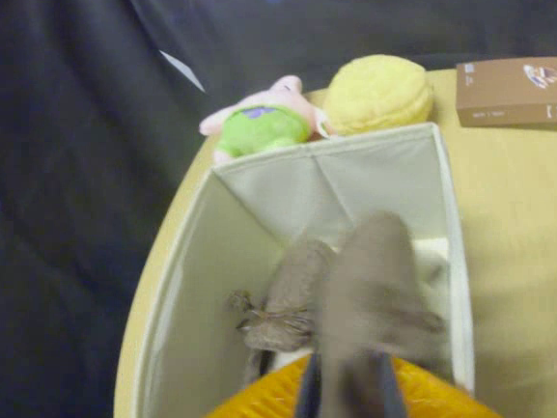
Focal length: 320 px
Q1. Distance of the point at [370, 165] from the lens (centimeters)? Use a full sentence.
A1. The distance between the lens and the point at [370, 165] is 24.0 cm.

Q2. The point at [430, 410] is less than 4 cm from camera, true?
A2. No

Q3. Distance from camera to the point at [427, 31]: does it exceed 100 cm?
A3. No

Q4. Give the depth of the point at [290, 399] relative to the camera. Give it in centimeters. Use a full sentence.
A4. The range from the camera to the point at [290, 399] is 9.6 cm.

Q5. How far is the point at [239, 141] from me, looking through this camera (centimeters)? Use a full sentence.
A5. The z-distance from the camera to the point at [239, 141] is 50.7 cm.

Q6. Not the pixel distance, the real one: how far is the open storage box near [455, 247] from the point at [135, 170] (centimeters)? Use a full sentence.
A6. The open storage box near [455, 247] and the point at [135, 170] sit about 76.1 cm from each other.

Q7. How far back from the lens is the open storage box near [455, 247] (centimeters)? Use a full sentence.
A7. The distance from the camera to the open storage box near [455, 247] is 13.4 cm.

Q8. Is the point at [411, 135] nearer the camera than the point at [135, 170], or is it the reverse? Use a full sentence.
A8. Measured from the camera, the closer of the point at [411, 135] and the point at [135, 170] is the point at [411, 135].

